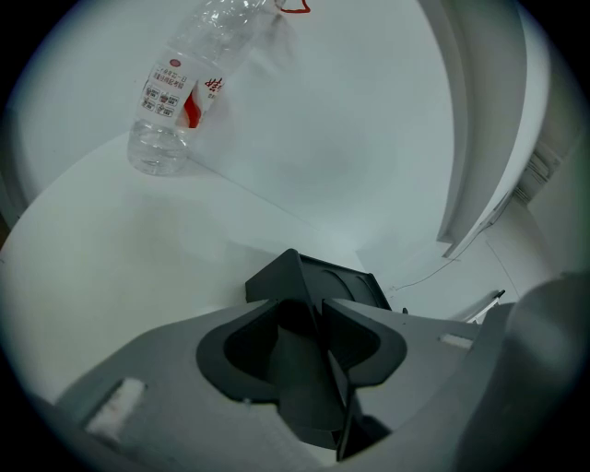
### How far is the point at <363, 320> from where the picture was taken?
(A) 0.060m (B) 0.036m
A

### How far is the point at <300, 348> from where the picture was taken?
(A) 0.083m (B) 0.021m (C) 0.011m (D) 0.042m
A

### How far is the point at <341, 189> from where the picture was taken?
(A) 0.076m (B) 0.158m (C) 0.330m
C

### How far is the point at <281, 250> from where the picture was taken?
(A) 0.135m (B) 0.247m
B

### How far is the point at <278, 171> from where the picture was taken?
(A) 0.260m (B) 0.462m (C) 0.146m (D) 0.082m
A

